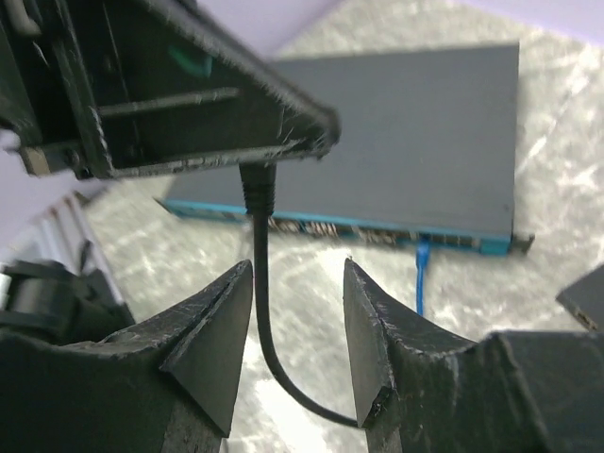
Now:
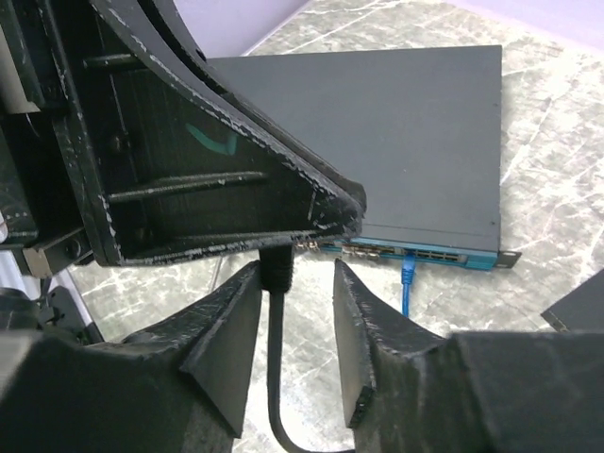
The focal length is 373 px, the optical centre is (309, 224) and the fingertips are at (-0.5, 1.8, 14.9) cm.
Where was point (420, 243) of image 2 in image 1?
[434, 225]
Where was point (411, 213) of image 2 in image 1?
[425, 199]
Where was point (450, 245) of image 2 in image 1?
[463, 228]
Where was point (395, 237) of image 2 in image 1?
[410, 219]
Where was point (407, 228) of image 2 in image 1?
[421, 213]
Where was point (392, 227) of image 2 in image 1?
[406, 212]
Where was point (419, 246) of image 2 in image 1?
[433, 230]
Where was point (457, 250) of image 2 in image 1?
[470, 233]
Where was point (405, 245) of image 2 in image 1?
[420, 229]
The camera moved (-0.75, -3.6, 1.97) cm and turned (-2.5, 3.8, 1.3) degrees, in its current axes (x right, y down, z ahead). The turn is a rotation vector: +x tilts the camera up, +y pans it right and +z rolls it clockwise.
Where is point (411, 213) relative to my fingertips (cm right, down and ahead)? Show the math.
Match in image 1: (425, 199)
Lens distortion: small
With the camera's turn undone = (425, 199) rotated by (2.5, -3.8, -1.3) degrees = (398, 181)
Shift in y = 181 - 213 = -32 px
Pixels from centre = 181 - 224 = -43 px
Depth = (focal length × move down - pixels from centre × move ahead) / shift = (373 × (-3.6) - (-43) × 1.97) / (-32) = (-1342.8 - (-84.71)) / (-32) = -1258.09 / (-32) = 39.3 cm
Right of the camera = (x - centre x) × depth / focal length = (411 - 309) × 39.3 / 373 = 10.7 cm
Down from the camera = (y - centre y) × depth / focal length = (213 - 224) × 39.3 / 373 = -1.2 cm
From the fingertips = (right, down, depth) - fingertips = (10.7, -1.2, 39.3) - (-0.5, 1.8, 14.9) = (11.2, -3.0, 24.4) cm
If I closed now, would that point be between the fingertips? no
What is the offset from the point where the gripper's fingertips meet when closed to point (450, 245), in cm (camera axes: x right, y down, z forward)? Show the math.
Match in image 1: (463, 228)
Lens distortion: small
With the camera's turn undone = (463, 228) rotated by (2.5, -3.8, -1.3) degrees = (435, 209)
Shift in y = 209 - 245 = -36 px
Pixels from centre = 209 - 224 = -15 px
Depth = (focal length × move down - pixels from centre × move ahead) / shift = (373 × (-3.6) - (-15) × 1.97) / (-36) = (-1342.8 - (-29.55)) / (-36) = -1313.25 / (-36) = 36.5 cm
Right of the camera = (x - centre x) × depth / focal length = (450 - 309) × 36.5 / 373 = 13.8 cm
Down from the camera = (y - centre y) × depth / focal length = (245 - 224) × 36.5 / 373 = 2.1 cm
From the fingertips = (right, down, depth) - fingertips = (13.8, 2.1, 36.5) - (-0.5, 1.8, 14.9) = (14.3, 0.3, 21.6) cm
If I closed now, would that point be between the fingertips? no
